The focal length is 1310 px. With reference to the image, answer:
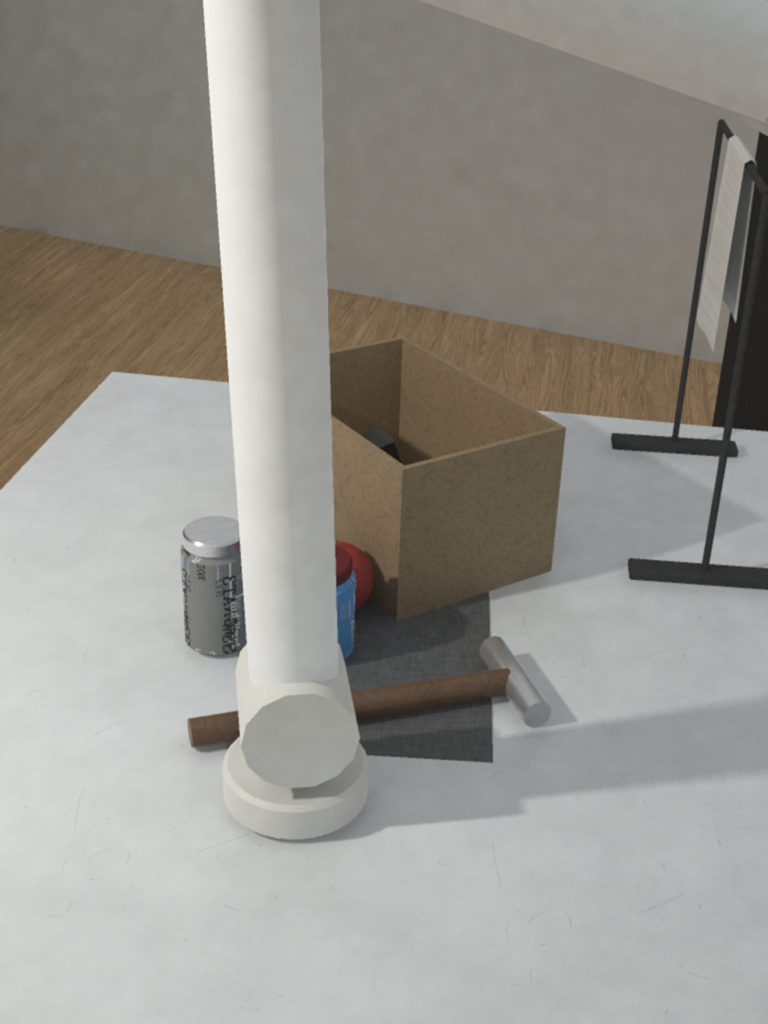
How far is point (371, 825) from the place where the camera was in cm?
105.0

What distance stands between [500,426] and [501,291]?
2707 mm

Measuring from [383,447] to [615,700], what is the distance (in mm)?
379

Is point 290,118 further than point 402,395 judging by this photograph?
No

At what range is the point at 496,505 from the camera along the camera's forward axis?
4.345 feet

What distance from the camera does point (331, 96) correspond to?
13.255 ft

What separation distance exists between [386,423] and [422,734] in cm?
52.9

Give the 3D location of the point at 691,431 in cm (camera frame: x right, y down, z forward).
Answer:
(41.2, -10.8, 175.2)

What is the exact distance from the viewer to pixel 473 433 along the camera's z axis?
1466 mm

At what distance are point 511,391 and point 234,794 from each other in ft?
8.732

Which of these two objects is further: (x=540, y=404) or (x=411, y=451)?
(x=540, y=404)

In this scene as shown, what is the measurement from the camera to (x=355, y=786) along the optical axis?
103.9 cm

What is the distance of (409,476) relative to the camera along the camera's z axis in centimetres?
124.3

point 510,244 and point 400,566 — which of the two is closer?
point 400,566

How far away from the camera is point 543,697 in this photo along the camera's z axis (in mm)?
1175

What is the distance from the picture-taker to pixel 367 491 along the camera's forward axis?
1.303 m

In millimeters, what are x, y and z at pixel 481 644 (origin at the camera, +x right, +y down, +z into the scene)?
(93, 126, 1247)
